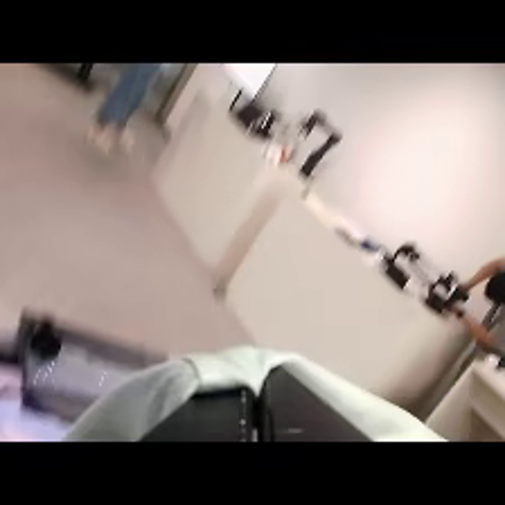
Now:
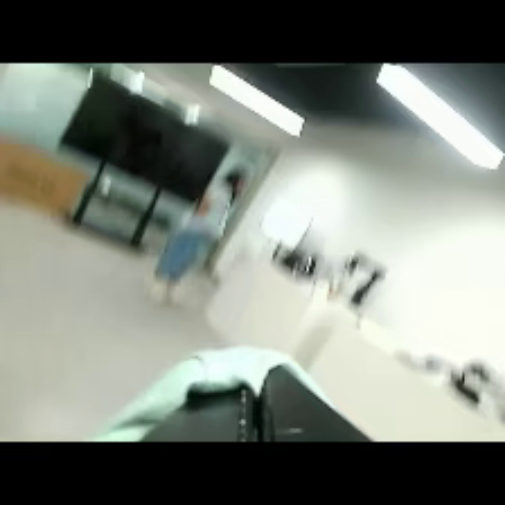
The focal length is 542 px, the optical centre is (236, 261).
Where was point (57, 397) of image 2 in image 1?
out of view
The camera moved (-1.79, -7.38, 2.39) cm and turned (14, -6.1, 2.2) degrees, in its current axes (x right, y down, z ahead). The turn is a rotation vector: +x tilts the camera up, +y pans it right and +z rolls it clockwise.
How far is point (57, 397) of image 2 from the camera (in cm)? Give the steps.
Same point in image 1: out of view, so can't triangulate
Depth by eye ≈ 127.4 cm
